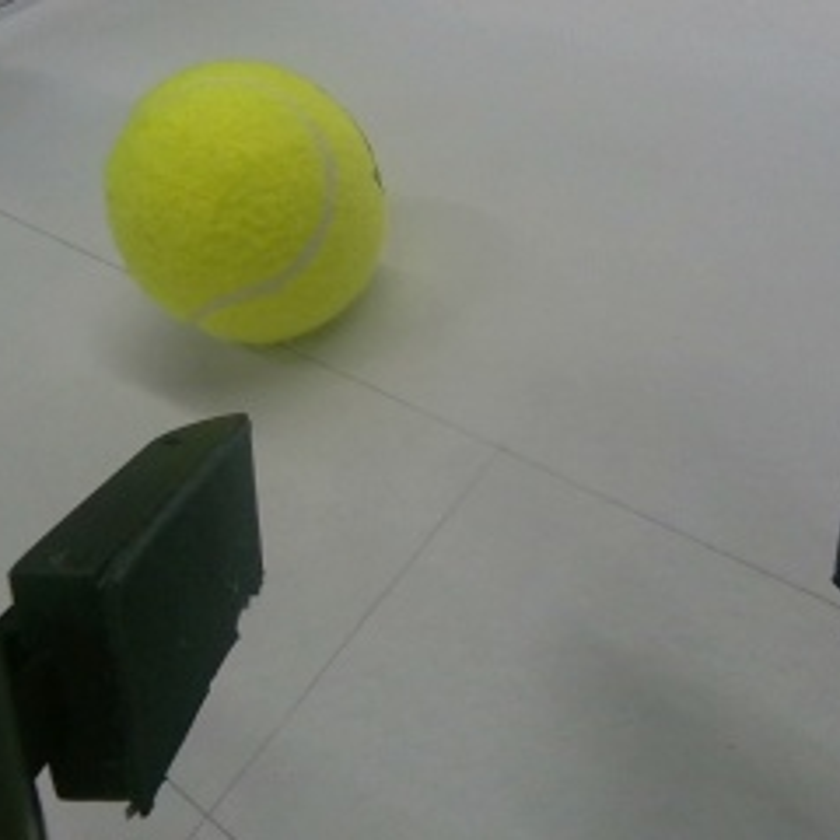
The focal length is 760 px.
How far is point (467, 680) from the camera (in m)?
0.142
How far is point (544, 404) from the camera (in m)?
0.184
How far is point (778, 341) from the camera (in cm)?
18.9
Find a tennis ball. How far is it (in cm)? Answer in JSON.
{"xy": [246, 197], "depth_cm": 16.1}
